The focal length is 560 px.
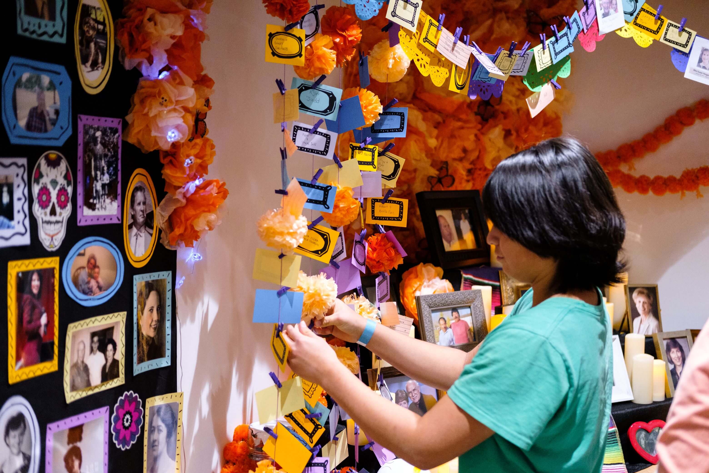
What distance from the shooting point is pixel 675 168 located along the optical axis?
2.44 meters

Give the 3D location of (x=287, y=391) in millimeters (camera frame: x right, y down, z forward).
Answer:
(-146, 338, 1230)

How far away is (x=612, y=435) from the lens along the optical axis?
1847mm

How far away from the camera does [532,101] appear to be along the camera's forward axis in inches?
70.5

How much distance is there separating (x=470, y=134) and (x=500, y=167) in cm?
131

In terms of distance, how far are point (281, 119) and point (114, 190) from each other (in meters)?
0.37

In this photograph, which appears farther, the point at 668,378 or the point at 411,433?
the point at 668,378

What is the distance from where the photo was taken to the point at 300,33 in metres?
1.18

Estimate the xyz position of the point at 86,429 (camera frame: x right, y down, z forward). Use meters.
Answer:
(-0.48, 0.35, 1.02)

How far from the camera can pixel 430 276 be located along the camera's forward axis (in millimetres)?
1873

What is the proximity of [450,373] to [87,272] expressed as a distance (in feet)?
2.43

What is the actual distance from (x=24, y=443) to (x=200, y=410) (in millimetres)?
489

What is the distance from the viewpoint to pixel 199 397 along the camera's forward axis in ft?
4.43

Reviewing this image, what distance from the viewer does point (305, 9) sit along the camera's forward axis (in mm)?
1196

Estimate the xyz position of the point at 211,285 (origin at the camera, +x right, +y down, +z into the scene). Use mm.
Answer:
(-346, 120, 1363)

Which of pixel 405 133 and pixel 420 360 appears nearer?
pixel 420 360

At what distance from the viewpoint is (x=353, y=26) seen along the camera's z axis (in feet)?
4.45

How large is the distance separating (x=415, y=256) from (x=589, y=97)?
1126mm

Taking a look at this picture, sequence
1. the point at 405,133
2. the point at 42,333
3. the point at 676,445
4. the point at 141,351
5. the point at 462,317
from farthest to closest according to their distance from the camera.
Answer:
the point at 462,317 > the point at 405,133 > the point at 141,351 > the point at 42,333 > the point at 676,445

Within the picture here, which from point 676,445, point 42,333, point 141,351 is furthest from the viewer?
point 141,351

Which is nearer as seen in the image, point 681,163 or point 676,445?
point 676,445

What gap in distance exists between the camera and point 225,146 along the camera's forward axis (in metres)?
1.37

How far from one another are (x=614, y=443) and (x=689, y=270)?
100 cm
